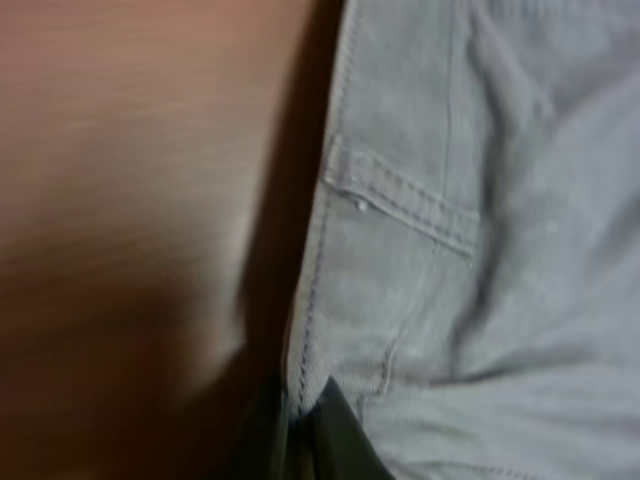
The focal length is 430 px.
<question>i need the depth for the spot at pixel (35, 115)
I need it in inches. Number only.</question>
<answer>4.3</answer>
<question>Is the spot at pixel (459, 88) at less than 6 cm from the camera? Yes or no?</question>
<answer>no</answer>
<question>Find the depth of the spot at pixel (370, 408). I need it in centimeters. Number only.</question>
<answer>11.0</answer>
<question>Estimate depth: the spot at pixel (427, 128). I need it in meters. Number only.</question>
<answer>0.130</answer>
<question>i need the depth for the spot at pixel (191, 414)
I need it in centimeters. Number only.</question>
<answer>11.3</answer>
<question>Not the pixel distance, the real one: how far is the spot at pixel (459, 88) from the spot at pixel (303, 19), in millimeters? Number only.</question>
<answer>53</answer>
